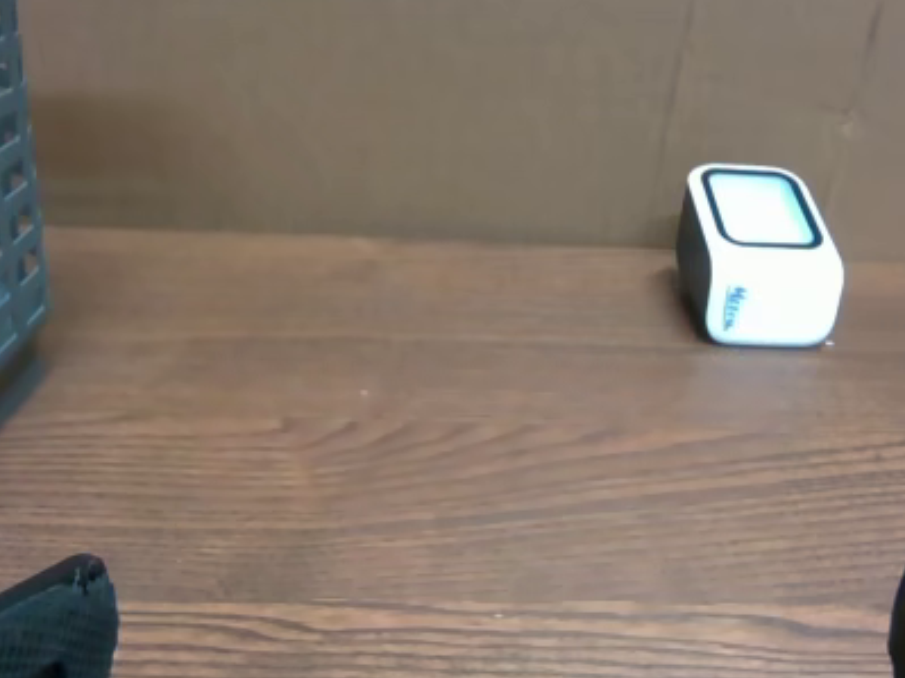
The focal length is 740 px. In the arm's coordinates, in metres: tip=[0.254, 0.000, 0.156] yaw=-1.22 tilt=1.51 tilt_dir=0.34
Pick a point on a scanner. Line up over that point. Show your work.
Scanner: at (758, 259)
Spot straight below the gripper: below the picture
Error right in the picture: about 0.182 m
Error up in the picture: about 0.371 m
Picture right, in the arm's axes = (cos(yaw), sin(yaw)) = (cos(-1.22), sin(-1.22)) = (0.344, -0.939)
Picture up, in the arm's axes = (-sin(yaw), cos(yaw)) = (0.939, 0.344)
Move = error right * picture right + error up * picture up = 0.182 * (0.344, -0.939) + 0.371 * (0.939, 0.344) = (0.411, -0.043) m
Goal = tip + move = (0.254, 0.000) + (0.411, -0.043) = (0.665, -0.043) m
Length of the move = sqrt(0.411^2 + (-0.043)^2) = 0.413 m
Already lined up (within 0.02 m)? 0.413 >= 0.02, so no
